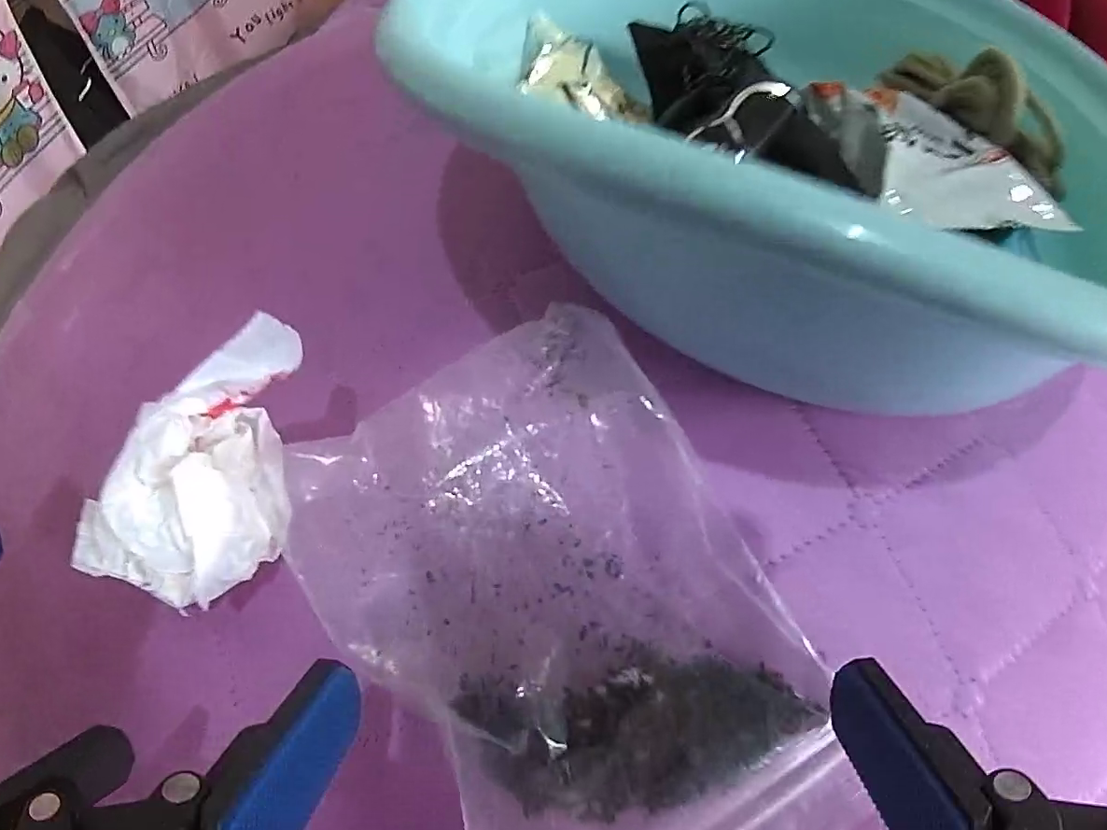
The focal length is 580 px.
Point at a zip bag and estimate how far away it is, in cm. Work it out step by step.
Position in the image: (553, 560)
Endpoints: (438, 727), (752, 552)
Apparent size = sqrt((752 - 438)^2 + (727 - 552)^2) = 359 px
Physical size: about 9.0 cm
Depth = focal length * physical size / apparent size = 580 * 9.0 / 359 = 14.5 cm
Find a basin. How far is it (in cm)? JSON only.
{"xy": [796, 289], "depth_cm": 9.0}
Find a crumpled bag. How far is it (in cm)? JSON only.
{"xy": [185, 495], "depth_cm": 10.9}
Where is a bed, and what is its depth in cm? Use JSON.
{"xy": [1076, 597], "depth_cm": 12.9}
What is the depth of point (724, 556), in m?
0.142
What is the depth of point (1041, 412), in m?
0.154
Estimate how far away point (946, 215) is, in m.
0.125
